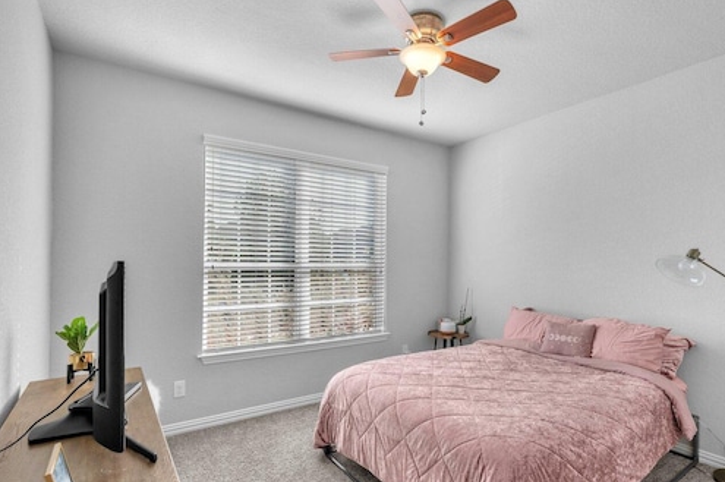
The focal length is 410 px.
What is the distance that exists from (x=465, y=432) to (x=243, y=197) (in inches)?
101

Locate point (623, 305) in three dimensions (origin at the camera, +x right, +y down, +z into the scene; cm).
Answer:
(208, 52, 310)

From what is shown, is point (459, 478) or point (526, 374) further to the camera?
point (526, 374)

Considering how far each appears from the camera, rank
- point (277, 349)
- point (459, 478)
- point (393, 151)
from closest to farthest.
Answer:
point (459, 478), point (277, 349), point (393, 151)

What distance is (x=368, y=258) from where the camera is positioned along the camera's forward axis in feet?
13.8

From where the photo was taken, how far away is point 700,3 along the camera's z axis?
2.16 meters

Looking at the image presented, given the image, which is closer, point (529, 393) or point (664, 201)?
point (529, 393)

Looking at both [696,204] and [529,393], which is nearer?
[529,393]

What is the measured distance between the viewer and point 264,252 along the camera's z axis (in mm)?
3540

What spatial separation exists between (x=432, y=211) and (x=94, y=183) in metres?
3.17

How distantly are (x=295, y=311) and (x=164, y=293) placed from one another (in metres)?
1.08

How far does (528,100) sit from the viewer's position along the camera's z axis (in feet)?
11.3

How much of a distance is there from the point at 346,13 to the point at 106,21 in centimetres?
140

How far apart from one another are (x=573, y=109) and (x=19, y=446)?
4.09 meters

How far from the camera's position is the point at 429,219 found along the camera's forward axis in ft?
15.2

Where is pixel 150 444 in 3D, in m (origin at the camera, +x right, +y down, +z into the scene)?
(-0.64, 0.62, 1.23)

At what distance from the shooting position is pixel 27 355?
6.67 feet

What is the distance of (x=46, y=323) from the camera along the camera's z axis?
261 centimetres

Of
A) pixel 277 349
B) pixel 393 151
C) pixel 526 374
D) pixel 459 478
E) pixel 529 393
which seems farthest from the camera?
pixel 393 151

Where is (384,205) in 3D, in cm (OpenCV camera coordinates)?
(24, -36, 428)

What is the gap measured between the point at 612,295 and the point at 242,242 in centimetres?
307

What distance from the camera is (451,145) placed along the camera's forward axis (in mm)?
4789

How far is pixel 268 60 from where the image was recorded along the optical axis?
290 centimetres
